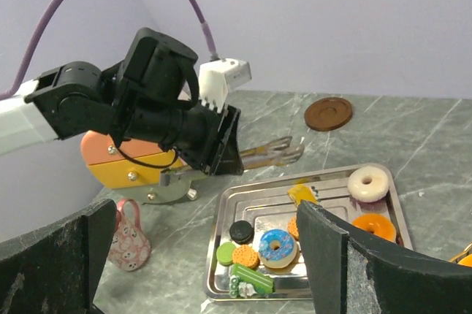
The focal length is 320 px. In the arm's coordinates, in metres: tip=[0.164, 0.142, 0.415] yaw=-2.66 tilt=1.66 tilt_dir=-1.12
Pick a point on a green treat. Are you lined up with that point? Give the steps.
Green treat: at (251, 276)
Where the gripper would land if it went straight down: below the picture
Gap right in the picture ≈ -0.089 m
Gap up in the picture ≈ 0.158 m
Picture right, in the arm's axes = (cos(yaw), sin(yaw)) = (cos(-2.66), sin(-2.66)) = (-0.886, -0.463)
Picture up, in the arm's axes = (-sin(yaw), cos(yaw)) = (0.463, -0.886)
Move = gap right × picture right + gap up × picture up = -0.089 × (-0.886, -0.463) + 0.158 × (0.463, -0.886) = (0.152, -0.099) m
New position = tip + move = (0.164, 0.142) + (0.152, -0.099) = (0.316, 0.043) m
Distance to move = √(0.152² + (-0.099)²) = 0.181 m
Lined up (within 0.02 m)? 0.181 ≥ 0.02, so no
